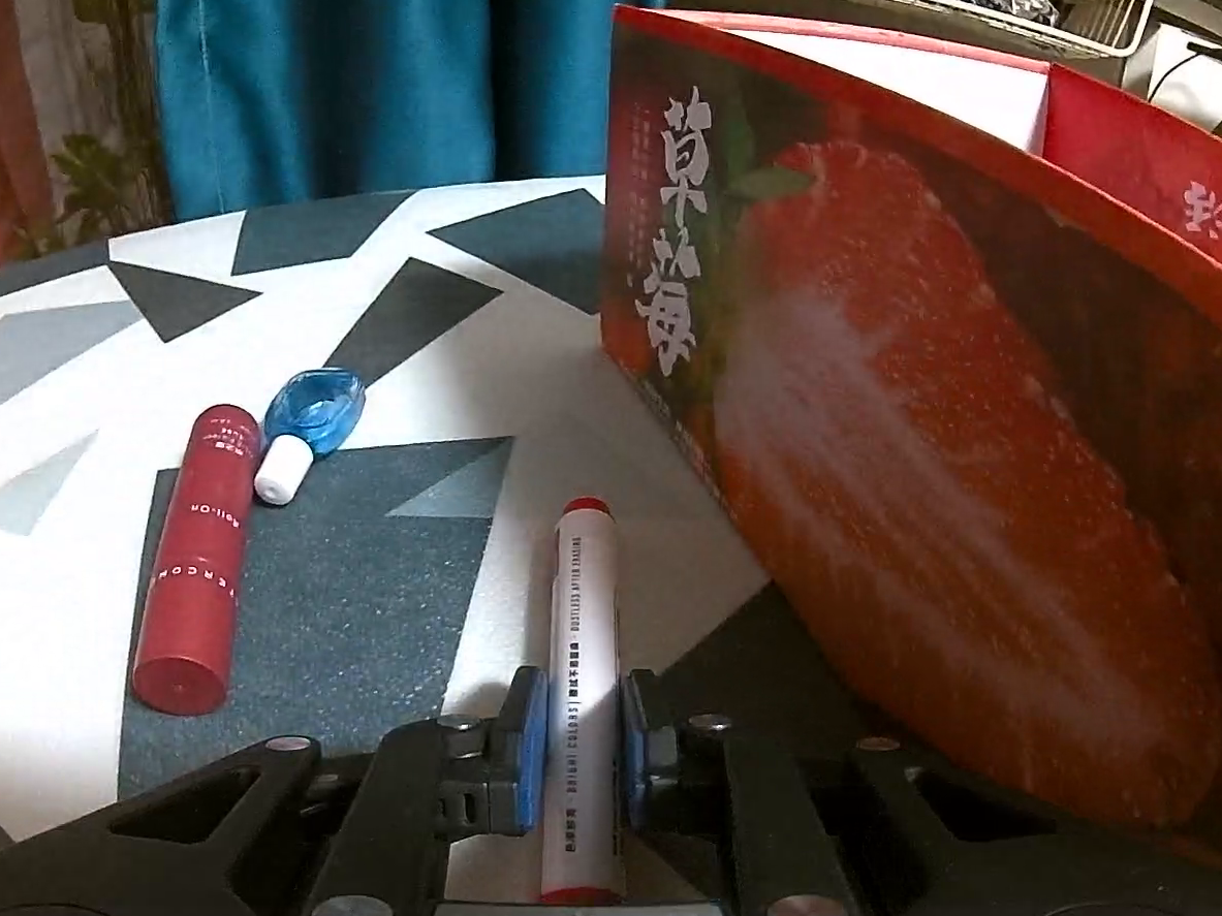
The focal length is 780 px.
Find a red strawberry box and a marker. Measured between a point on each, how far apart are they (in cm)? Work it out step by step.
Red strawberry box: pixel (1044, 392), depth ≈ 10.0 cm
Marker: pixel (580, 793), depth ≈ 11.9 cm
Difference across the image ≈ 9.4 cm
Depth difference = 11.9 − 10.0 = 1.9 cm
Straight-line distance = √(difference across the image² + depth difference²) = √(9.4² + 1.9²) = 9.6 cm
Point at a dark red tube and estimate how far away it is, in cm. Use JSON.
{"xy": [183, 658], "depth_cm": 15.4}
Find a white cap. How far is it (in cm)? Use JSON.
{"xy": [286, 463], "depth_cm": 21.8}
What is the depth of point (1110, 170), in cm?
25.7
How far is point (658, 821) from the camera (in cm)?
10.1
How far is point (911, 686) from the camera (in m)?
0.149
